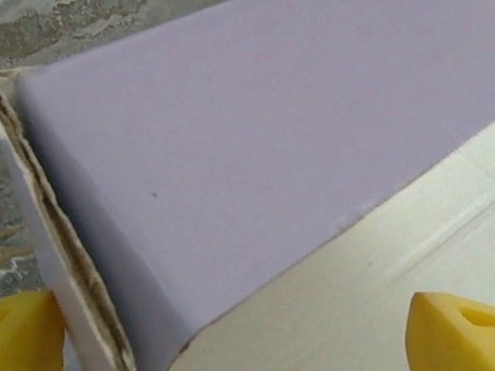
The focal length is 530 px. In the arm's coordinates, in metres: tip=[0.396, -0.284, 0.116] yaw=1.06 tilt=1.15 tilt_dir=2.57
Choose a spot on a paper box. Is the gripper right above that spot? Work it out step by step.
Paper box: at (310, 213)
Where the gripper would land: (235, 325)
Gap right in the image ~ 0.002 m
Gap up in the image ~ -0.002 m
Image right, in the arm's axes = (cos(yaw), sin(yaw)) = (cos(1.06), sin(1.06)) = (0.489, 0.872)
Image up, in the arm's axes = (-sin(yaw), cos(yaw)) = (-0.872, 0.489)
Move = gap right * image right + gap up * image up = 0.002 * (0.489, 0.872) + (-0.002) * (-0.872, 0.489) = (0.003, 0.001) m
New position = tip + move = (0.396, -0.284) + (0.003, 0.001) = (0.399, -0.283) m
Distance to move = sqrt(0.003**2 + 0.001**2) = 0.003 m
Lined up (within 0.02 m)? 0.003 < 0.02, so yes
